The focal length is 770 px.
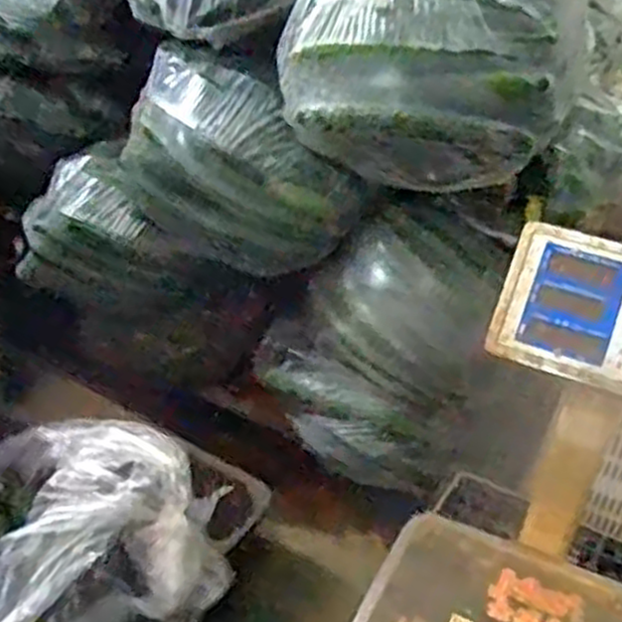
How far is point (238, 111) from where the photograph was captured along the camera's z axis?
1045 millimetres

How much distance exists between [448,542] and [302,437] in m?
0.35

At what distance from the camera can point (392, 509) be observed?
106.6cm

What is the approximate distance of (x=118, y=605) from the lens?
2.508ft

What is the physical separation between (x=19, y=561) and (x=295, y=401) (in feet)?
1.52

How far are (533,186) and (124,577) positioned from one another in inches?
26.61

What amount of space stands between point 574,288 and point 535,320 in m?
0.05

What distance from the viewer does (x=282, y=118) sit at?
1.03 m

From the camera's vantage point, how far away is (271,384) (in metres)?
1.12

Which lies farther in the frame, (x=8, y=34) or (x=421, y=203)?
(x=8, y=34)

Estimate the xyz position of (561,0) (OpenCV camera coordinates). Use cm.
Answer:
(30.6, -37.9, 91.3)

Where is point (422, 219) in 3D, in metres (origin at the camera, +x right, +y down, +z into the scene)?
(0.148, -0.122, 1.007)

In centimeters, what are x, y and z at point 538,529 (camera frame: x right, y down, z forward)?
(26.3, 25.3, 86.8)

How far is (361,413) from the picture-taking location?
107.8cm

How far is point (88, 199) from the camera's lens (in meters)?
1.13

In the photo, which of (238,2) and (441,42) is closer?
(441,42)

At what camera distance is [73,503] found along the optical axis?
789mm

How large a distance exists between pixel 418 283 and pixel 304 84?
29.7 cm

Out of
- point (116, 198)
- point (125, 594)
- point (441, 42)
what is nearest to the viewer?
point (125, 594)

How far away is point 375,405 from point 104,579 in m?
0.44

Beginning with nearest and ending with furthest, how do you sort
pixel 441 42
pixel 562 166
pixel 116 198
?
pixel 441 42 → pixel 562 166 → pixel 116 198

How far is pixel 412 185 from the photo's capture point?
0.96 metres

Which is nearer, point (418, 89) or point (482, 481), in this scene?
point (418, 89)
